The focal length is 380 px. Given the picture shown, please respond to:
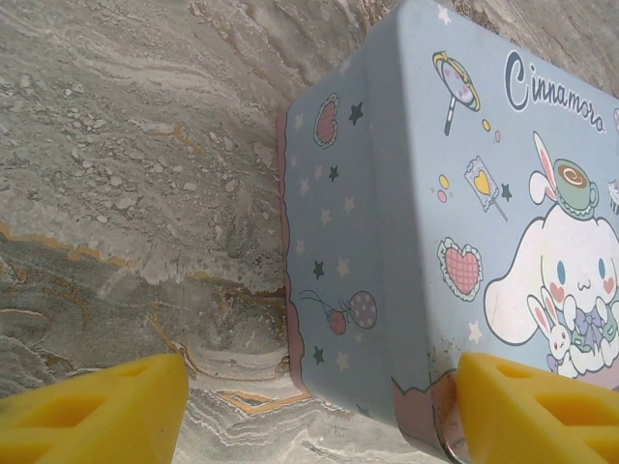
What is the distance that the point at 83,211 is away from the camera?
0.390 ft

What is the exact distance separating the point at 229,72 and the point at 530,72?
11.6 centimetres

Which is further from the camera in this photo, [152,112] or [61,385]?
[152,112]

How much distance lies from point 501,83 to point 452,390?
0.100 meters

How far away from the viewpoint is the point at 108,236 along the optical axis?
0.401 feet

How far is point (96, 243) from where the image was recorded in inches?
4.72

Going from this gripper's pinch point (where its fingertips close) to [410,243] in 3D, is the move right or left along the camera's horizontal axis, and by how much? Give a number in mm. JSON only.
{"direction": "right", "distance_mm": 25}

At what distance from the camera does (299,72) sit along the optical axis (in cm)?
17.4

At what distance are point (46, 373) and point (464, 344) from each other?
118 millimetres

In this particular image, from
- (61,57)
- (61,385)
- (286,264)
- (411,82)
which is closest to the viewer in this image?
(61,385)

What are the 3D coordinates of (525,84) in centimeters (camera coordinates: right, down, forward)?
(7.9, -5.4, 13.7)

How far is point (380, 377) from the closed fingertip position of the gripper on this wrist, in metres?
0.022

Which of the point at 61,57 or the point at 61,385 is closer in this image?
the point at 61,385

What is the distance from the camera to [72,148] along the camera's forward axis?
0.119 metres

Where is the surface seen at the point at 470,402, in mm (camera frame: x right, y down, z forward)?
(37, 38, 84)

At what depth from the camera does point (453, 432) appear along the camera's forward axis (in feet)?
0.297

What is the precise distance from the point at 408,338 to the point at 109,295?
9.2 centimetres

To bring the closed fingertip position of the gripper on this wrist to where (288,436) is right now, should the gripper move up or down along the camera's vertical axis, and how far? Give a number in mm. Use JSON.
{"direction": "down", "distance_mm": 46}

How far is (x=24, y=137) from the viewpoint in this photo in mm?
112

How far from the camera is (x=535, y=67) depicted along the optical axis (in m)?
0.142

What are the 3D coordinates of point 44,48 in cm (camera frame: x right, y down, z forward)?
(-8.3, -5.8, 11.8)

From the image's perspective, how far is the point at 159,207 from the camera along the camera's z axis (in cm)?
13.2

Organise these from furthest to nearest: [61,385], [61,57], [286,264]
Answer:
[286,264] > [61,57] > [61,385]

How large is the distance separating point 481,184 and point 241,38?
0.374ft

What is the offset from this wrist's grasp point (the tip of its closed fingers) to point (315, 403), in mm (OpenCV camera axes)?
(2, 37, 65)

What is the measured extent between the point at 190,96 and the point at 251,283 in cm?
7.5
